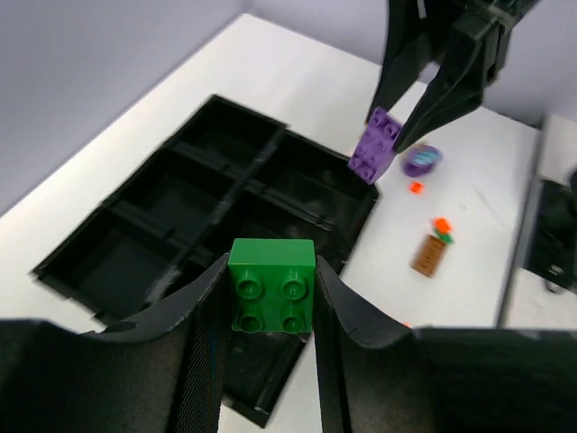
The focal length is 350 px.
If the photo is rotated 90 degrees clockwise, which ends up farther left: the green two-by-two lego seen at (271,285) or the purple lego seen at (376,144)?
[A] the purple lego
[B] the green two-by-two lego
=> B
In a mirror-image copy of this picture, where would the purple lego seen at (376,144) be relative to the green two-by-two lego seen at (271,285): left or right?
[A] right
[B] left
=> B
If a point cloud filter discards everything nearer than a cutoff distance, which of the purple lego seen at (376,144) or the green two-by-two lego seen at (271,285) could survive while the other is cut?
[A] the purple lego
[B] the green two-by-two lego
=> A
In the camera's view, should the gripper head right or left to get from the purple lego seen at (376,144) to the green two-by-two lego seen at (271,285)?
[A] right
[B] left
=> B
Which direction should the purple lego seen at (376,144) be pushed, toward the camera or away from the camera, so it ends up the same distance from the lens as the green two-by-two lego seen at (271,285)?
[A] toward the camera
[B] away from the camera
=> A
